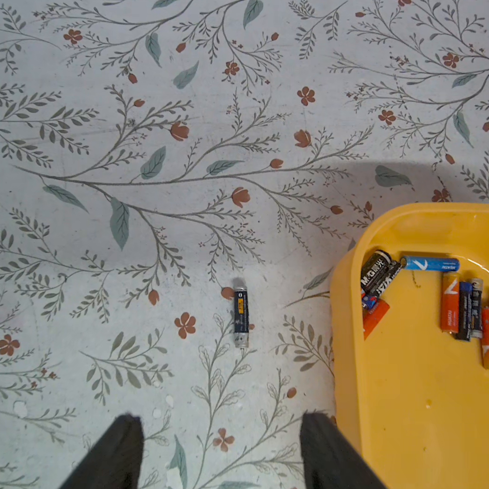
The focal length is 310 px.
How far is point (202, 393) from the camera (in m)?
0.224
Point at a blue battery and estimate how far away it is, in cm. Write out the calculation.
Location: (410, 262)
Edge pixels: (400, 262), (459, 265)
Apparent size = sqrt((459 - 400)^2 + (265 - 262)^2) = 59 px
Actual size ≈ 4.6 cm
Distance from the camera = focal length * actual size / apparent size = 310 * 4.6 / 59 = 24.2 cm
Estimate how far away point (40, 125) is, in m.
0.258
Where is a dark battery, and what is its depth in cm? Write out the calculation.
Location: (463, 334)
Edge pixels: (463, 340), (467, 282)
Apparent size = sqrt((467 - 463)^2 + (340 - 282)^2) = 58 px
Actual size ≈ 4.1 cm
Distance from the camera = focal length * actual size / apparent size = 310 * 4.1 / 58 = 21.9 cm
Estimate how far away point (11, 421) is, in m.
0.215
